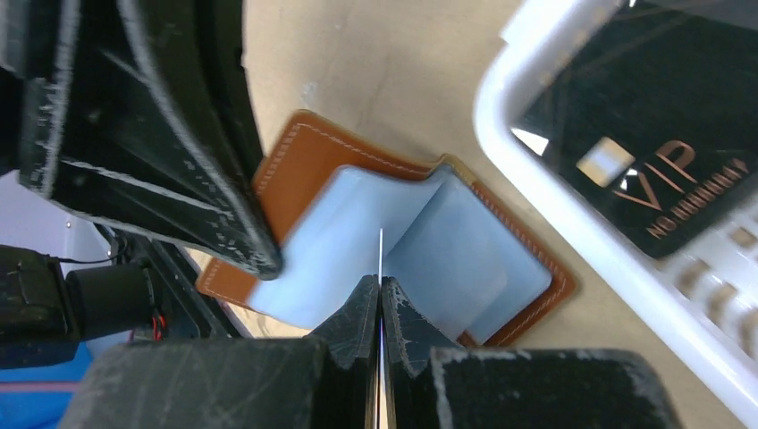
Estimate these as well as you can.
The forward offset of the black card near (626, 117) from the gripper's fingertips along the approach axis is 0.7 cm.
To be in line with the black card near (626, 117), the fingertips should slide 6.5 cm to the right.
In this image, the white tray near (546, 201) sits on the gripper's right.
